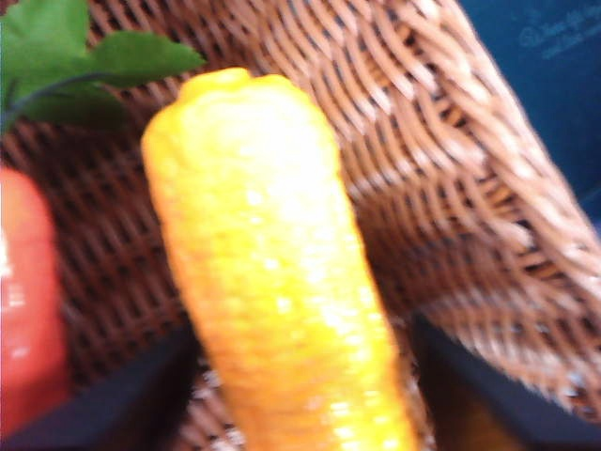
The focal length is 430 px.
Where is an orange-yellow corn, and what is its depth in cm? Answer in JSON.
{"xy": [273, 283], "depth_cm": 9.0}
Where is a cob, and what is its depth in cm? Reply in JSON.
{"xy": [305, 329], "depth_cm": 9.2}
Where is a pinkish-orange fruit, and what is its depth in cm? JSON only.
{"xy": [23, 301], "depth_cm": 9.4}
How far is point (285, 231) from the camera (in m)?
0.090
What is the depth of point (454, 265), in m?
0.120
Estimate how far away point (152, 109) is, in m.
0.132
